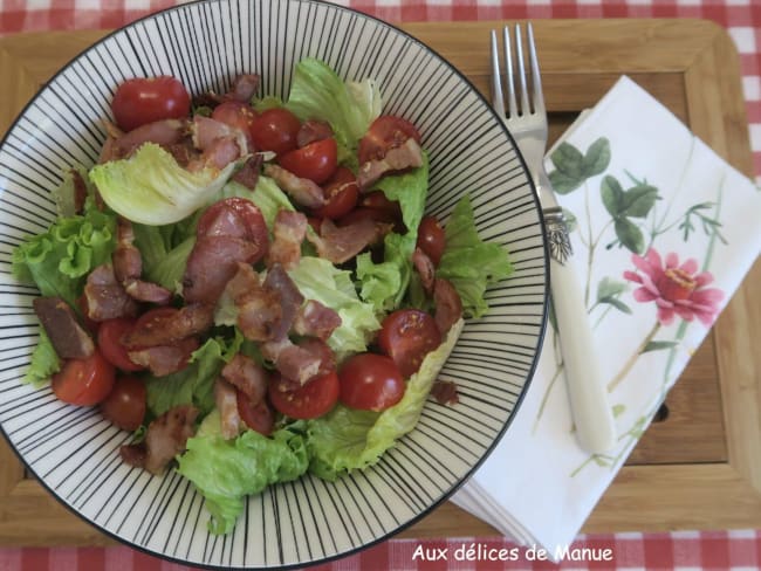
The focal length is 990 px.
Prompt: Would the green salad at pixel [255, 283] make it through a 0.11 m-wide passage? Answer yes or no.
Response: no

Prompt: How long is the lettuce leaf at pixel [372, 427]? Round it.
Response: 0.09 m

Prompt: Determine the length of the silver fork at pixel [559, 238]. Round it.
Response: 0.20 m

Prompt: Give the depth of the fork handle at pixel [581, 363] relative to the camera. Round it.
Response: 0.46 m

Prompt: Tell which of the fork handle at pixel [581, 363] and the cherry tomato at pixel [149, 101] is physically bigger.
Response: the fork handle

